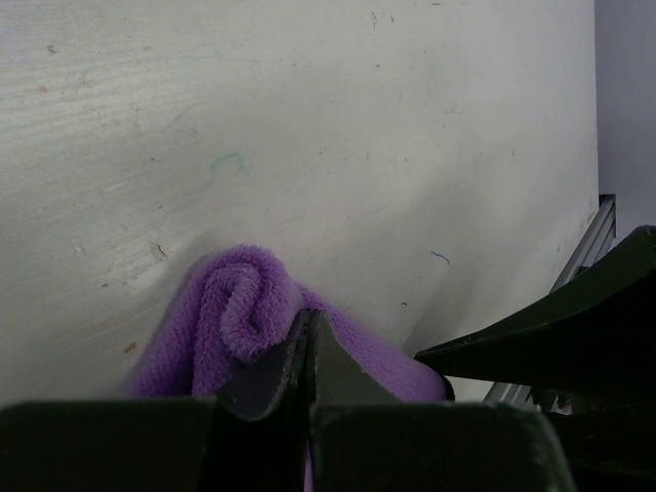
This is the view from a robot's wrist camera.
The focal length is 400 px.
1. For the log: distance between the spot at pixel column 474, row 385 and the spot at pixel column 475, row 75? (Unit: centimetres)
21.8 centimetres
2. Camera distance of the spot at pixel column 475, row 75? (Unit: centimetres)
26.2 centimetres
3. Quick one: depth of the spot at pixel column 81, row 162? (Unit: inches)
4.1 inches
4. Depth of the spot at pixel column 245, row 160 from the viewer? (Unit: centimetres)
13.9 centimetres
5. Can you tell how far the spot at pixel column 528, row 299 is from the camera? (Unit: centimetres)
36.7 centimetres
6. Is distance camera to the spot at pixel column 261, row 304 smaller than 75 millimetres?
No
